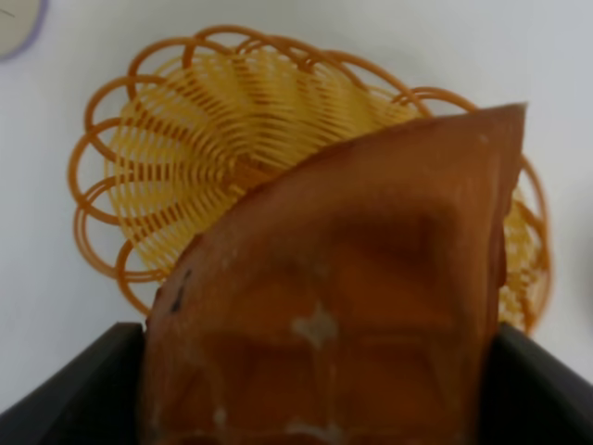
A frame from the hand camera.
- camera range to point column 40, row 425 (cm): 8.7
- orange-yellow woven basket (x, y): column 177, row 177
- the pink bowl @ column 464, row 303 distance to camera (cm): No pink bowl in this image.
